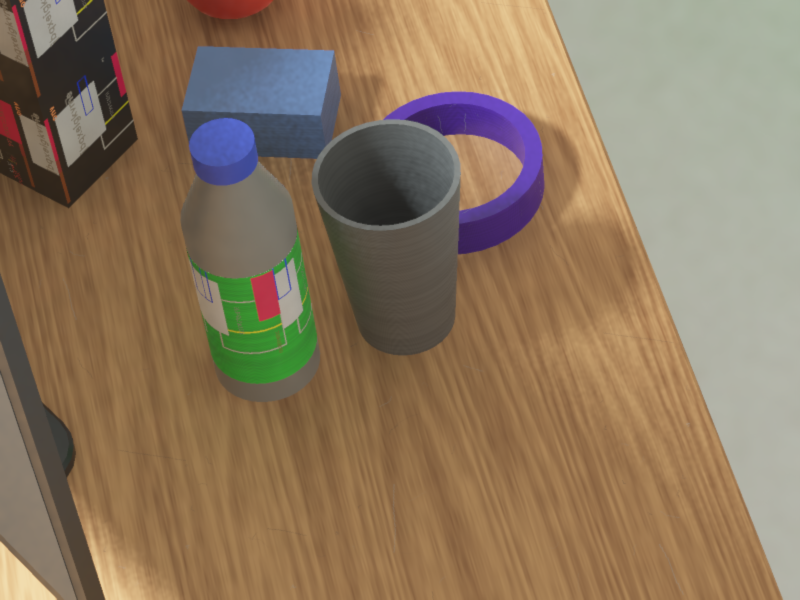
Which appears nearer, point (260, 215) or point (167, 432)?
point (260, 215)

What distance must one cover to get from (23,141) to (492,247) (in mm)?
252

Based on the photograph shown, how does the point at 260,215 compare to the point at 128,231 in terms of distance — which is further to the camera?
the point at 128,231

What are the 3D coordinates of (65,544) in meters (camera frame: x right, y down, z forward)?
(-0.133, 0.097, 1.045)

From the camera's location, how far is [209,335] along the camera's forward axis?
128.7cm

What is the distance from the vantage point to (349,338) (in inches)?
52.27

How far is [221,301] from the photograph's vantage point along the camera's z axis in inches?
49.22

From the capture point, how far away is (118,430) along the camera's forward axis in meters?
1.304

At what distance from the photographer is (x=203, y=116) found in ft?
4.575

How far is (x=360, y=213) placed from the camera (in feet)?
4.278

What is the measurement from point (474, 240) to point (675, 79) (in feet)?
3.522

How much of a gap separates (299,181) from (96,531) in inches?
9.38

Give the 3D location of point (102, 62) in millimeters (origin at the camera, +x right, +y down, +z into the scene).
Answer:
(-155, -124, 1371)

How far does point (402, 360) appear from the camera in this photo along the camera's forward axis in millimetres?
1316

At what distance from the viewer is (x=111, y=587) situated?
1.244 m

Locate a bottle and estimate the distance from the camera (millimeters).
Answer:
(247, 267), 1228 millimeters

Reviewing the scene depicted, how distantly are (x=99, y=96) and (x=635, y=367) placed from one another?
1.045 ft

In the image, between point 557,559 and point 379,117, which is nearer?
point 557,559
